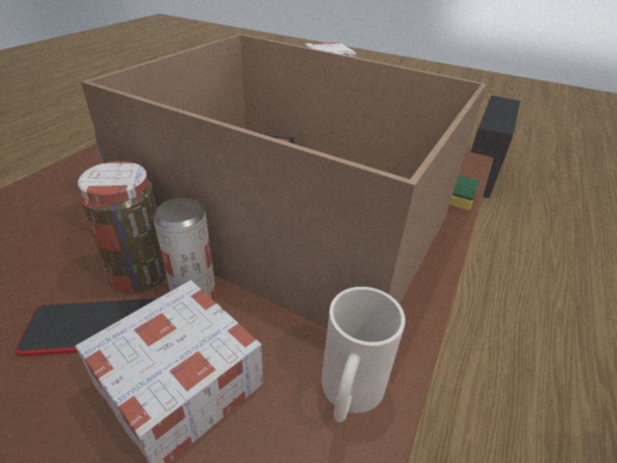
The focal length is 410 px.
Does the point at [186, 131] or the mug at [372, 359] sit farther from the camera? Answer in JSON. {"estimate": "point at [186, 131]"}
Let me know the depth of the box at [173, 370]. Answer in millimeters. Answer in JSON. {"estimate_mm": 358}
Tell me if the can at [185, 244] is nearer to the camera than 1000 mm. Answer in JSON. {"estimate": true}
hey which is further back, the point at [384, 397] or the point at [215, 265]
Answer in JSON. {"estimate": "point at [215, 265]"}
